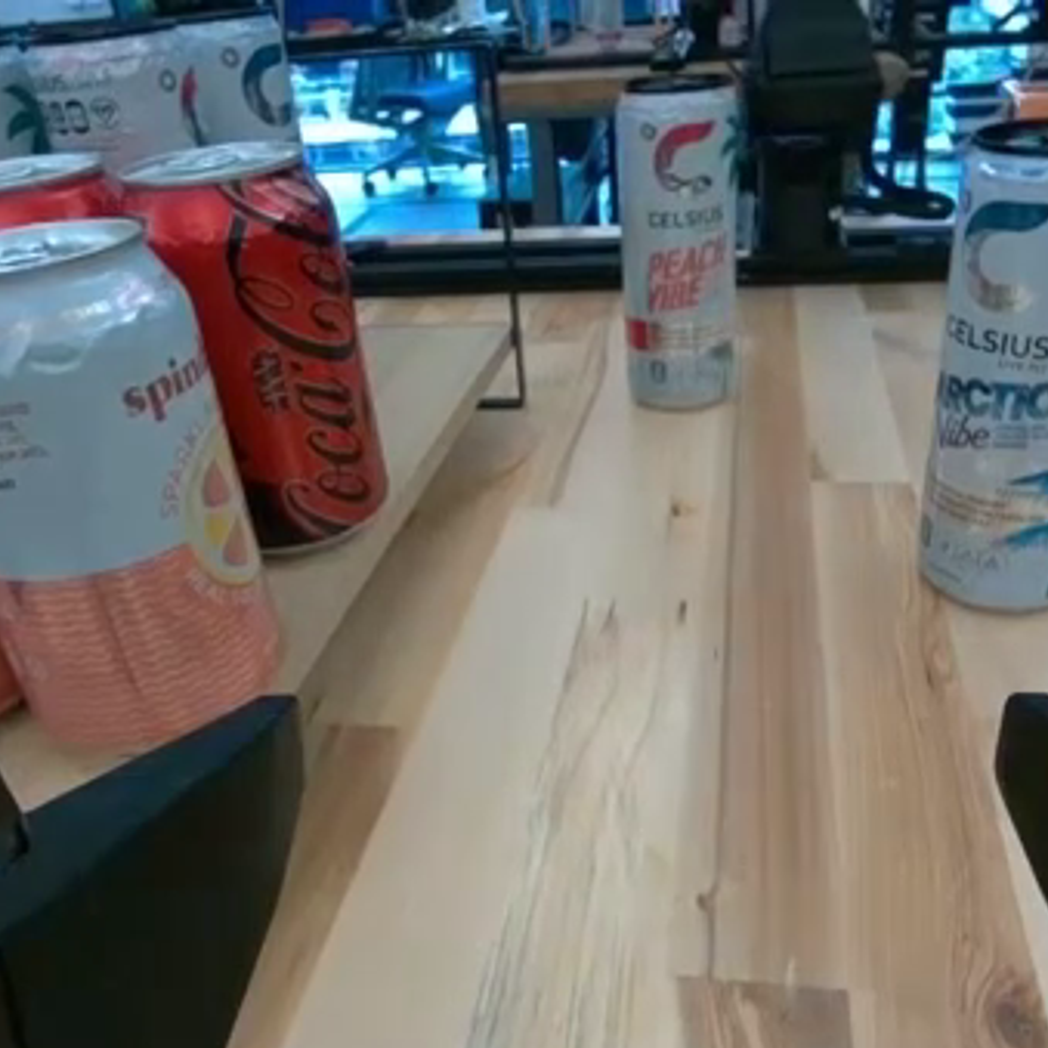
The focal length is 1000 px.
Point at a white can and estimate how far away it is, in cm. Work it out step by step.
Position in the image: (678, 106)
Edge pixels: (677, 75), (677, 406)
Apparent size = 406 - 75 = 331 px
True size ~ 16.2 cm
Depth = focal length * true size / apparent size = 1000 * 16.2 / 331 = 48.9 cm
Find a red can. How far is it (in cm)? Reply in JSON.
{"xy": [38, 187], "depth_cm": 28.6}
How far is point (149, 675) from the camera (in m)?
0.254
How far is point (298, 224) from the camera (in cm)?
29.9
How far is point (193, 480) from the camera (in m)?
0.242
